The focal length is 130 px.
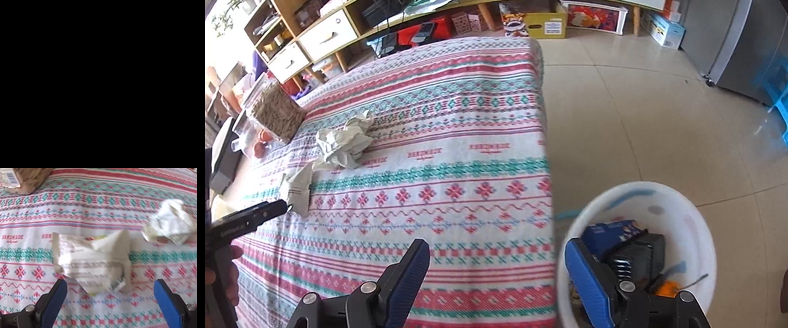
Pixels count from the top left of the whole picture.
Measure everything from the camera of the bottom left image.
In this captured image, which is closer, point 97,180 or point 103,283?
point 103,283

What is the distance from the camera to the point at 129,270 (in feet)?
0.513

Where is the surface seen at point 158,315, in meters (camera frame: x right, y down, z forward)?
(0.075, 0.087, 0.141)

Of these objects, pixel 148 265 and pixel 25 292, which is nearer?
pixel 25 292

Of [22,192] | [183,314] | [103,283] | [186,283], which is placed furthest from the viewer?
[22,192]

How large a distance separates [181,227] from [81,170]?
19.6cm

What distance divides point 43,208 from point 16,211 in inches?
2.02

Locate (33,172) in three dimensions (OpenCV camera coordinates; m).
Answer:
(-0.109, -0.120, 0.171)

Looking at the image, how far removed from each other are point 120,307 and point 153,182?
9.13 inches

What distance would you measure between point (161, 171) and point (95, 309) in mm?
304

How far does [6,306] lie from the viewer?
128 millimetres

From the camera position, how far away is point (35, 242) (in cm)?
16.2

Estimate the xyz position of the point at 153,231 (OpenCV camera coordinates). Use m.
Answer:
(0.071, -0.021, 0.159)

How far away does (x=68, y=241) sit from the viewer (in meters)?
0.150

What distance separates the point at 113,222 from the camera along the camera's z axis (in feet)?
0.603

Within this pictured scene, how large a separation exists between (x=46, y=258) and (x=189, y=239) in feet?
0.721

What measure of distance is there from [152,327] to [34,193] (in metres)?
0.264

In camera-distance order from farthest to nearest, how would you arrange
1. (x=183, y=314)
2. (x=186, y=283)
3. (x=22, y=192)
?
(x=22, y=192) > (x=186, y=283) > (x=183, y=314)

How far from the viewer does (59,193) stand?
0.190 metres

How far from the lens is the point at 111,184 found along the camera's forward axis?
0.211m

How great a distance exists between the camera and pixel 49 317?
7.6cm

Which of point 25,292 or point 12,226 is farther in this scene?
point 12,226

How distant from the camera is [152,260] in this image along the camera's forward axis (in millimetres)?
167
